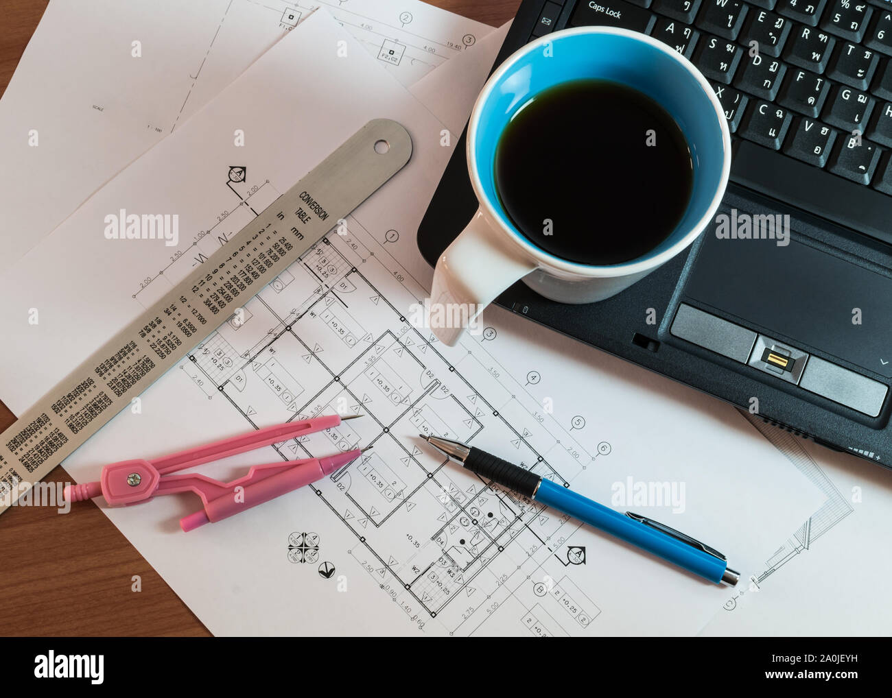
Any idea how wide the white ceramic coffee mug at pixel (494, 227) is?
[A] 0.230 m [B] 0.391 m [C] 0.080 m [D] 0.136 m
[C]

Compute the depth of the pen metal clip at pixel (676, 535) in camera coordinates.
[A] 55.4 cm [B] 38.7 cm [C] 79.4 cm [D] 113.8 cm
[B]

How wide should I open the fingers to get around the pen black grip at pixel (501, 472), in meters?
0.009 m

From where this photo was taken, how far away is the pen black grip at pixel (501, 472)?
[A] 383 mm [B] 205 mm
[A]

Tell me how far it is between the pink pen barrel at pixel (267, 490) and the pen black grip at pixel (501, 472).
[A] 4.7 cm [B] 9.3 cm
[B]

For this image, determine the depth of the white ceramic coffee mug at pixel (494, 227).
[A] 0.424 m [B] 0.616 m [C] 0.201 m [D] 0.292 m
[D]

